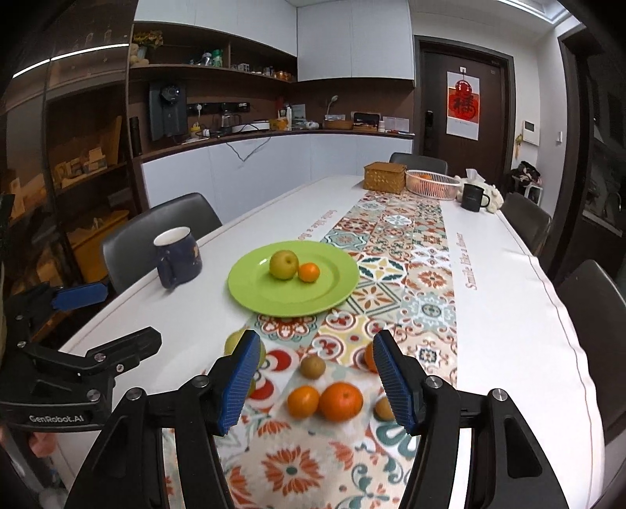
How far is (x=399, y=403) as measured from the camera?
74 mm

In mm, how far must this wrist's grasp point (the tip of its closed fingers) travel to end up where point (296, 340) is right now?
183

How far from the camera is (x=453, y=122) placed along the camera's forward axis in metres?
1.708

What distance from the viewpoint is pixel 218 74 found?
1.147 meters

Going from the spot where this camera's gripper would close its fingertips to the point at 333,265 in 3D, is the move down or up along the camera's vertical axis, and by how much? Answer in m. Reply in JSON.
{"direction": "up", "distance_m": 0.044}

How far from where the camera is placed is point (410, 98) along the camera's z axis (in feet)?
5.350

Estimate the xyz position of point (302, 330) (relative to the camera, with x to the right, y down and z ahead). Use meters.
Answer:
(-0.019, 0.081, 0.316)

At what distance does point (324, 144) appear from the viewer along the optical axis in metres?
1.920

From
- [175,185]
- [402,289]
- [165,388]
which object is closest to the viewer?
[165,388]

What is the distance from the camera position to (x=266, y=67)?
5.218 feet

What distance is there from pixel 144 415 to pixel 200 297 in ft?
1.155

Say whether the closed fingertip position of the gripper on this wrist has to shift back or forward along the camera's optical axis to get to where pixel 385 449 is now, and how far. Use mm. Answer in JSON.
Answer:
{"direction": "forward", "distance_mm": 46}

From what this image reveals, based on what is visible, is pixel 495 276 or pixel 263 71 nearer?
pixel 495 276

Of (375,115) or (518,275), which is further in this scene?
(375,115)

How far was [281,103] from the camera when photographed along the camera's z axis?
1.992 m

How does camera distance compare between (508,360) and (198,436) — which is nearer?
(198,436)

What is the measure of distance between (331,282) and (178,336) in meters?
0.255

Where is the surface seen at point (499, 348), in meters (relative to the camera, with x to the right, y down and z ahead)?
(0.262, 0.113, 0.260)

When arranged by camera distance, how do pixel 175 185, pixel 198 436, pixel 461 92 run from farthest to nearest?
pixel 461 92 → pixel 175 185 → pixel 198 436

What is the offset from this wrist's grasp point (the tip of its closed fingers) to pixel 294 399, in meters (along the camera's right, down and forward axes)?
(-0.022, 0.087, 0.076)

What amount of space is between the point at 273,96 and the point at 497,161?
228.0 cm

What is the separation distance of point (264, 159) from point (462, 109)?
74.45 inches

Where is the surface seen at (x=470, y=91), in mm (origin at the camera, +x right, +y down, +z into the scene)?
(1449, -1674, 1449)

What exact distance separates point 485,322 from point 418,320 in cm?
11.9

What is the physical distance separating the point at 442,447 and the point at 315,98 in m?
2.569

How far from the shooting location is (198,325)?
32.0cm

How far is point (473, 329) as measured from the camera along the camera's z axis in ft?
0.975
